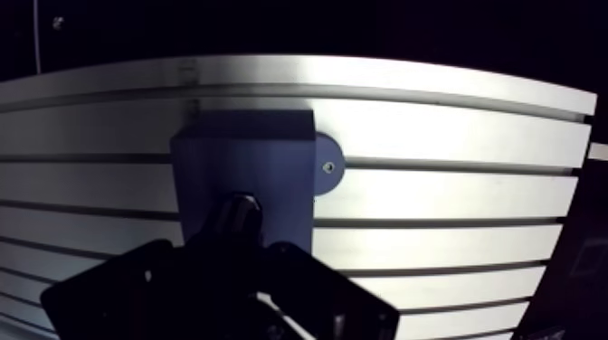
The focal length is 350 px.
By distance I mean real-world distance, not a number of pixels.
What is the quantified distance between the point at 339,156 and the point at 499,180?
0.137 metres

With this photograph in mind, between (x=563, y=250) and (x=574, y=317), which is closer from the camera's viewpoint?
(x=563, y=250)

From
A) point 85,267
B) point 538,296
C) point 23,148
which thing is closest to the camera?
point 23,148

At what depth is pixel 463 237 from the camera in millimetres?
269

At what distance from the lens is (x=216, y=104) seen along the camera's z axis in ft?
0.749

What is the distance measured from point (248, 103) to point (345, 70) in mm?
68

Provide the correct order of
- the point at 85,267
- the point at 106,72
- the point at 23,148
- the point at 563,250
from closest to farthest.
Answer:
the point at 106,72, the point at 23,148, the point at 85,267, the point at 563,250

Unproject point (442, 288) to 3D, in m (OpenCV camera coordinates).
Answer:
(0.132, 0.102, 0.292)

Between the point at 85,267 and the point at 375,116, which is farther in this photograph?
the point at 85,267

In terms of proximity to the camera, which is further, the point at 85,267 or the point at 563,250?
the point at 563,250

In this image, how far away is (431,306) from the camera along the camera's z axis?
0.988ft

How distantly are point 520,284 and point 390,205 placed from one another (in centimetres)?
18.5

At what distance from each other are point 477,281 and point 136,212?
1.039 feet

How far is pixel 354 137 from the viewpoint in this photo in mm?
236

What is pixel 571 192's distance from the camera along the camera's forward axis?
24.9 centimetres

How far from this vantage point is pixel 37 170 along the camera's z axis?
252 mm

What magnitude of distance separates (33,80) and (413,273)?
372 millimetres

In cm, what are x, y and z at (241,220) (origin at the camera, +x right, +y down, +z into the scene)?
(-2.7, 1.8, 15.4)

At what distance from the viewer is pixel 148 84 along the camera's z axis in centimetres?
22.3

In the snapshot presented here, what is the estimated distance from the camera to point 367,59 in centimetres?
21.4

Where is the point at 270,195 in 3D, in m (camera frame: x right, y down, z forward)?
(-0.015, 0.008, 0.177)

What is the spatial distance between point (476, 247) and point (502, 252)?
1.29 inches

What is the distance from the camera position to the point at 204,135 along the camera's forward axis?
0.171m
